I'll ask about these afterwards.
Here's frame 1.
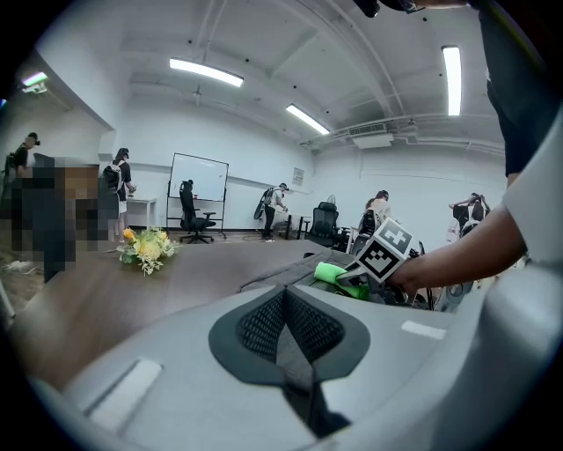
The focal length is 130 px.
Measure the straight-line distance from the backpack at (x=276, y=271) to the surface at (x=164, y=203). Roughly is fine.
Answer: Estimated: 3.3 metres.
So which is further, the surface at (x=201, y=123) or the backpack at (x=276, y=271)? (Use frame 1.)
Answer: The farther one is the surface at (x=201, y=123).
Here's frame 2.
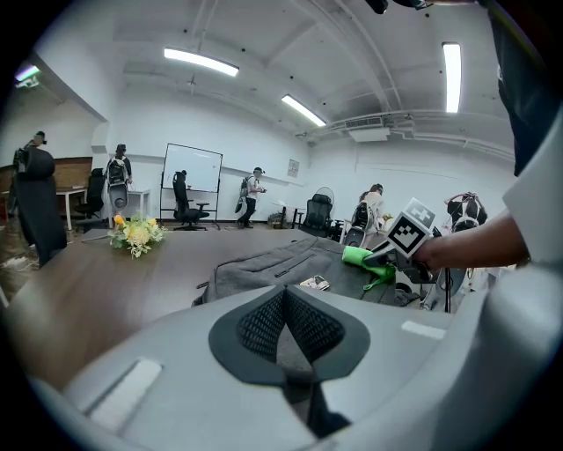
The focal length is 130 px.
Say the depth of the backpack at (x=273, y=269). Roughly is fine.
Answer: Roughly 0.3 metres from the viewpoint.
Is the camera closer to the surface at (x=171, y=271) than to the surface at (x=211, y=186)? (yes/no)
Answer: Yes.
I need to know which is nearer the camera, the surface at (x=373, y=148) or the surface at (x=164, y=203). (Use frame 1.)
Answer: The surface at (x=164, y=203) is nearer the lens.
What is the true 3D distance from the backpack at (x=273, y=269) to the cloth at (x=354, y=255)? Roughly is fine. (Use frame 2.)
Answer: About 0.2 metres apart.
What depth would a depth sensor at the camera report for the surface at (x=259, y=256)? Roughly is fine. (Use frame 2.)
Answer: 0.3 metres from the camera.
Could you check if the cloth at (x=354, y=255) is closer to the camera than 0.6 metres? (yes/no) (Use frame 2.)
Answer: Yes.
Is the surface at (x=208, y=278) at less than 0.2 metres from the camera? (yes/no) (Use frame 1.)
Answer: No.
